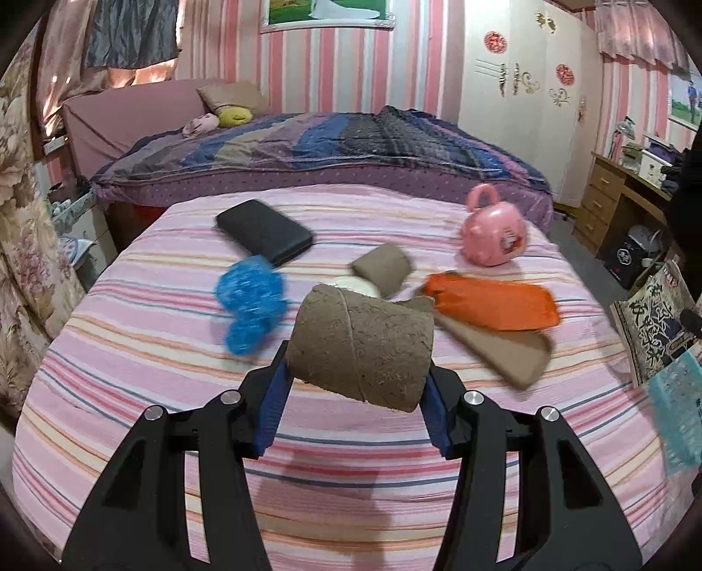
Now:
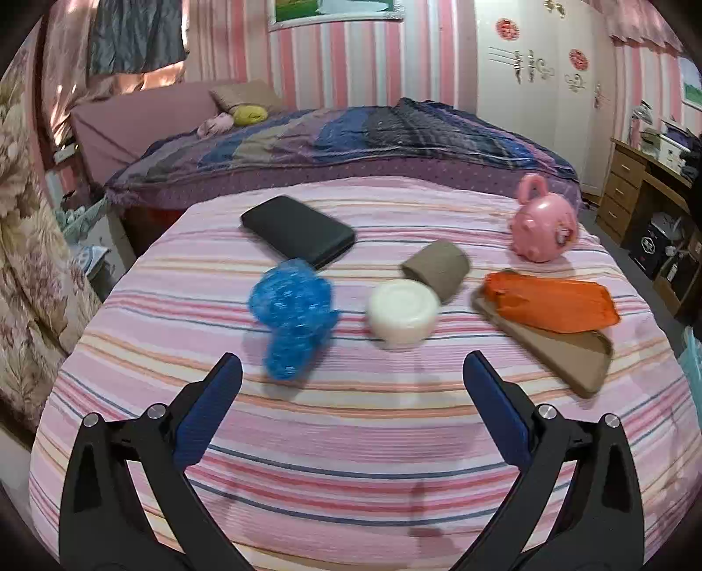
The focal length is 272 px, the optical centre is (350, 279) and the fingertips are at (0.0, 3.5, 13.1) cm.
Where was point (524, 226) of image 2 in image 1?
[472, 232]
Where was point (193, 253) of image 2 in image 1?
[171, 249]
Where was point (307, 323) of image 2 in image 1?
[260, 308]
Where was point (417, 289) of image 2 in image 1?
[359, 285]
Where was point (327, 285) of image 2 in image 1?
[281, 278]
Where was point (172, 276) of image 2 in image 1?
[152, 268]
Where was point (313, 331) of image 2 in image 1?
[264, 315]
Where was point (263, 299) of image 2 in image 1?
[227, 288]
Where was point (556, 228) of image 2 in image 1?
[503, 234]
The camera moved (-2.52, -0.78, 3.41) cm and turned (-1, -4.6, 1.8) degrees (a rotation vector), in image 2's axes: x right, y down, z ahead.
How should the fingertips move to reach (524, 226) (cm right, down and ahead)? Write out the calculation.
Same point in image 1: (472, 232)
Lens distortion: too large to triangulate
Depth ~ 25.0 cm
Right of the camera ~ 19.1 cm
Down from the camera ~ -5.8 cm
Offset = (right, down, depth) - fingertips = (19.1, -5.8, 25.0) - (0.0, 3.5, 13.1) = (19.1, -9.3, 11.9) cm
Would closing now pinch that exact spot? no
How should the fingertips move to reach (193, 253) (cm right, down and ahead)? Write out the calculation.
Same point in image 1: (171, 249)
Lens distortion: too large to triangulate
Depth ~ 29.9 cm
Right of the camera ~ -19.7 cm
Down from the camera ~ -3.2 cm
Offset = (right, down, depth) - fingertips = (-19.7, -3.2, 29.9) - (0.0, 3.5, 13.1) = (-19.7, -6.7, 16.8) cm
Would closing now pinch that exact spot? no
